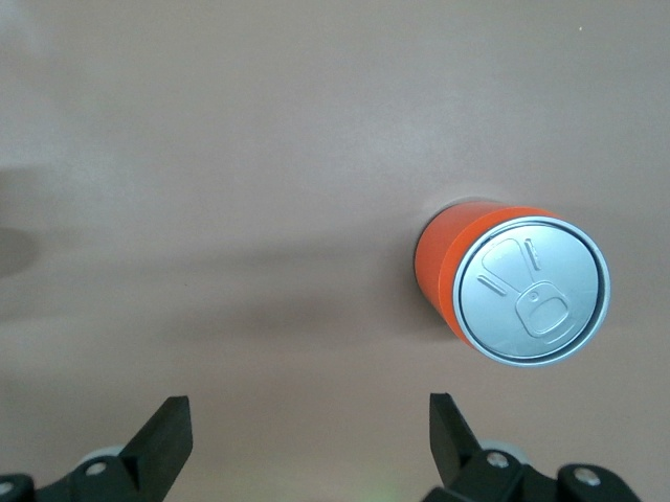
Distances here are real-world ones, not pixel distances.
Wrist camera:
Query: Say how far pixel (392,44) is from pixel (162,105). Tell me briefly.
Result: The distance is about 35.2 centimeters.
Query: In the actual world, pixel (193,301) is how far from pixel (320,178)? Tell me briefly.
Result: Around 28.5 centimeters.
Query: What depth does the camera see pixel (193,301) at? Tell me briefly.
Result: Somewhere near 65.2 centimeters.
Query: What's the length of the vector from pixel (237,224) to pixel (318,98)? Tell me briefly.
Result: Somewhere around 22.7 centimeters.
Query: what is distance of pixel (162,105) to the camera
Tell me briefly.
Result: Roughly 60.7 centimeters from the viewpoint.
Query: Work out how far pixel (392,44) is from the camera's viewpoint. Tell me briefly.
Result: About 58.3 centimeters.
